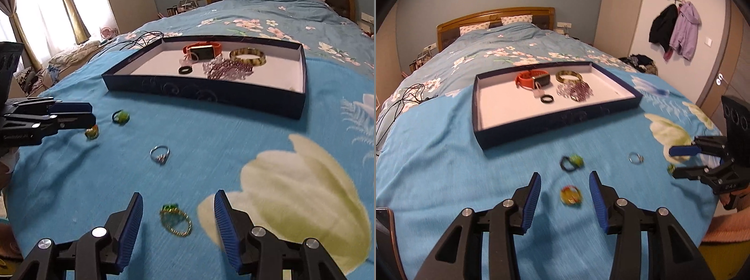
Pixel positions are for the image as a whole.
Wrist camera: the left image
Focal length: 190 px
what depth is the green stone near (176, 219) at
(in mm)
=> It's roughly 129 mm from the lens.
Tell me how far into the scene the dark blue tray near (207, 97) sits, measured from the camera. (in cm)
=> Approximately 21.1 cm.
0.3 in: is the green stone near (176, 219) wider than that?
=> Yes
